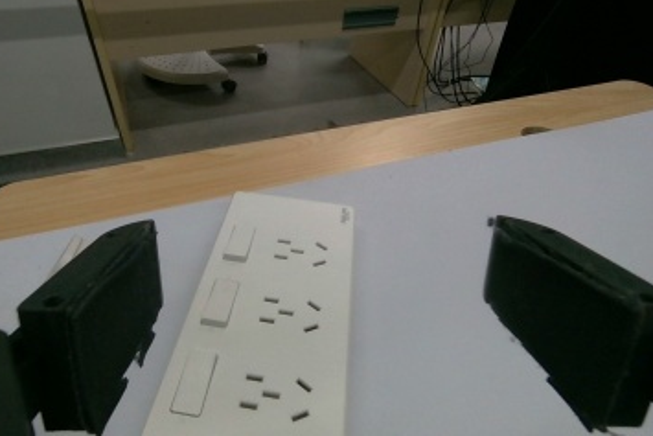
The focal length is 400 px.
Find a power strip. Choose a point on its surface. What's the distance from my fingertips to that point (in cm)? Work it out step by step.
Where the fingertips would meet: at (315, 241), depth ≈ 11.4 cm
Power strip: at (263, 326), depth ≈ 20.6 cm
Ahead = object depth - fingertip depth = 20.6 - 11.4 = 9.2 cm
Right of the fingertips ≈ -1.9 cm
Down from the fingertips ≈ 5.0 cm
Total distance = sqrt(ahead^2 + right^2 + down^2) = sqrt(9.2^2 + (-1.9)^2 + 5.0^2) = 10.6 cm
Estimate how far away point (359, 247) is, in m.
0.283
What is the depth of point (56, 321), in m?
0.060
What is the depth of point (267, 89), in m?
1.833
